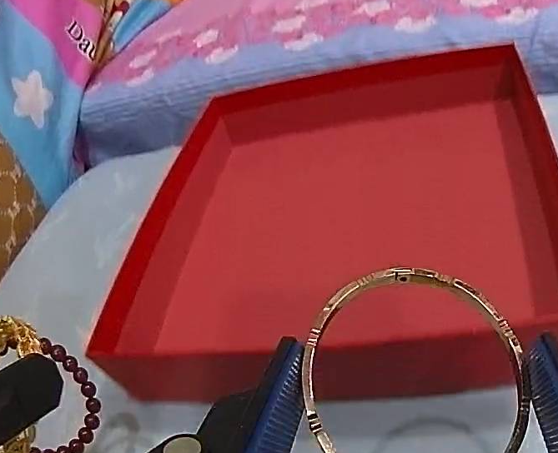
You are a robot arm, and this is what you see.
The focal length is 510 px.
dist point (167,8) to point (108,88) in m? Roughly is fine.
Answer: Approximately 0.23 m.
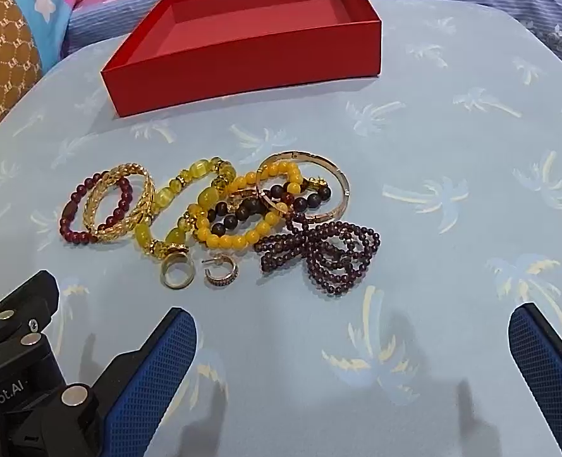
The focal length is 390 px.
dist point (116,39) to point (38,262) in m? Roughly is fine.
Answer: Approximately 0.41 m.
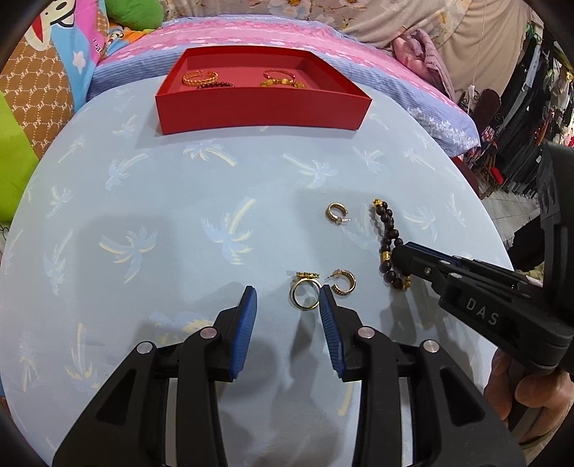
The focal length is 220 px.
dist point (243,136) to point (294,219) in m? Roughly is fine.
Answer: Approximately 0.11 m.
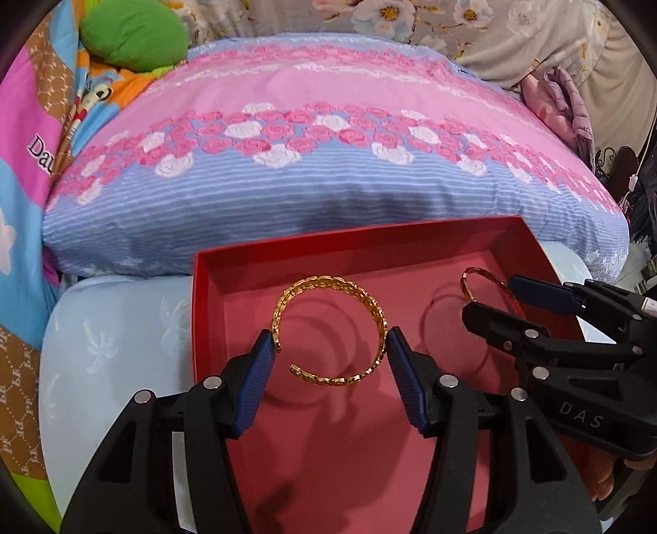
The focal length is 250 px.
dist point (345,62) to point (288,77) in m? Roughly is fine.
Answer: Approximately 0.20 m.
